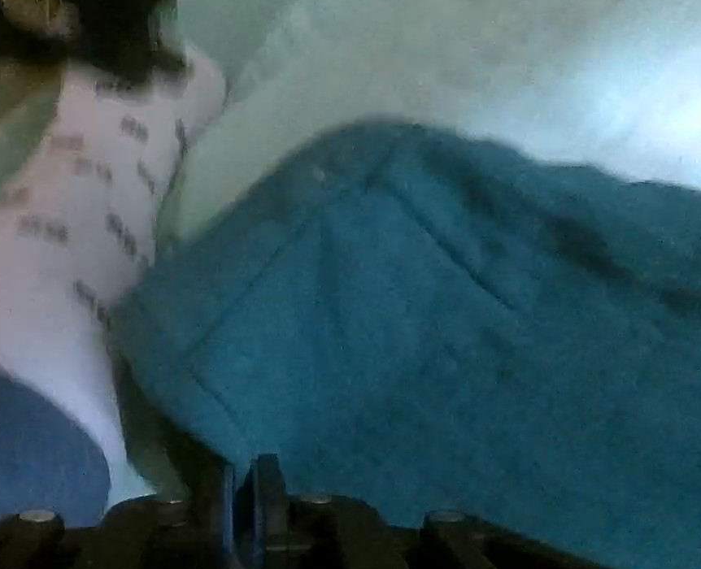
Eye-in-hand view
The photo places the spot at <530, 76> at a depth of 0.27 m.
Looking at the spot at <228, 171> and the spot at <210, 564>, what sits nearer the lens is the spot at <210, 564>.
The distance between the lens and the spot at <386, 82> is 0.29 m.
The depth at the spot at <617, 90> is 0.24 m.
From the viewpoint of this photo, the spot at <621, 10> is 0.29 m away.
